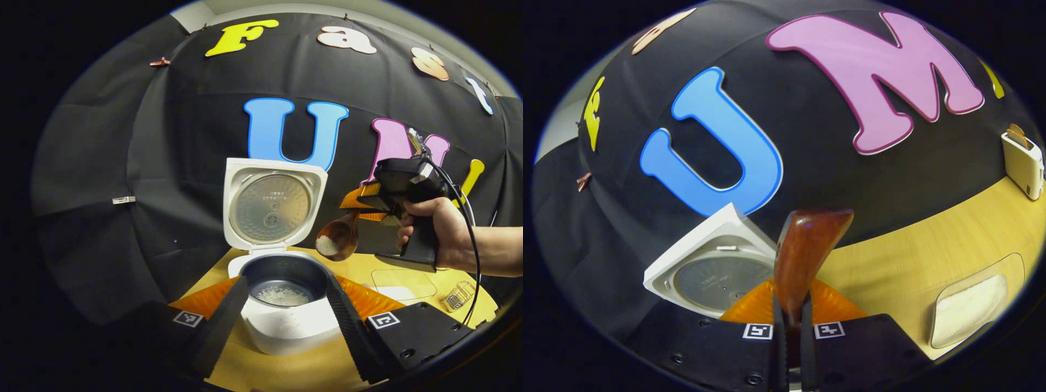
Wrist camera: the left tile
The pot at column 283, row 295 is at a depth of 39.0 cm.
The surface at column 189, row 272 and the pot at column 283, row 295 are 57.6 cm apart.
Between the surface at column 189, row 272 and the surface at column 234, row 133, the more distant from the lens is the surface at column 189, row 272.
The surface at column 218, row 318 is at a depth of 7.6 cm.
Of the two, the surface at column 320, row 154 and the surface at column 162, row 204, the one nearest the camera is the surface at column 320, row 154.
